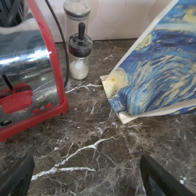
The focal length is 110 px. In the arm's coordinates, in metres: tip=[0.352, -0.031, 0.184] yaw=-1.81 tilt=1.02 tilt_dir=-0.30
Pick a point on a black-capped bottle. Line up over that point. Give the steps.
Black-capped bottle: at (79, 56)
Going straight down, the gripper lands at: (79, 165)
Offset right in the picture ~ -0.010 m
Offset up in the picture ~ 0.225 m
Picture right, in the arm's axes = (cos(yaw), sin(yaw)) = (cos(-1.81), sin(-1.81)) = (-0.237, -0.972)
Picture up, in the arm's axes = (-sin(yaw), cos(yaw)) = (0.972, -0.237)
Move = offset right * picture right + offset up * picture up = -0.010 * (-0.237, -0.972) + 0.225 * (0.972, -0.237) = (0.221, -0.044) m
Target = tip + move = (0.352, -0.031) + (0.221, -0.044) = (0.573, -0.075) m
Distance to move = sqrt(0.221**2 + (-0.044)**2) = 0.225 m
Lined up already (within 0.02 m)? 0.225 >= 0.02, so no
